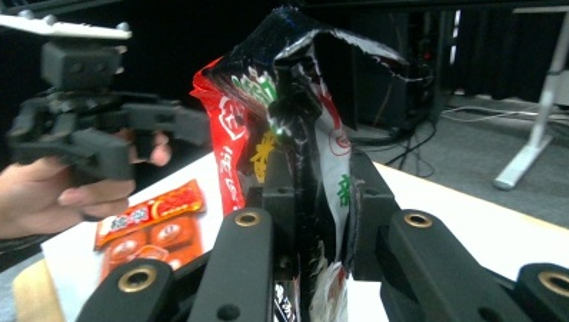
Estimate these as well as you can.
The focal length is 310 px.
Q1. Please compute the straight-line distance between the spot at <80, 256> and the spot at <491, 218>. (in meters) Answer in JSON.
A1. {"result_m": 0.619}

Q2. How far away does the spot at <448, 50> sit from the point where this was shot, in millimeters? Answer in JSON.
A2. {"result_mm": 1503}

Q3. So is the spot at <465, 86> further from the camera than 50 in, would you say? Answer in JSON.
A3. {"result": true}

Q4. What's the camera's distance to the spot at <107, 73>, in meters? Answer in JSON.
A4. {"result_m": 0.262}

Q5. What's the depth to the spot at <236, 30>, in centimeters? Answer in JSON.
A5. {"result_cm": 141.2}

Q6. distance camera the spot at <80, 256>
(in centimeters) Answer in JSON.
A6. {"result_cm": 49.7}

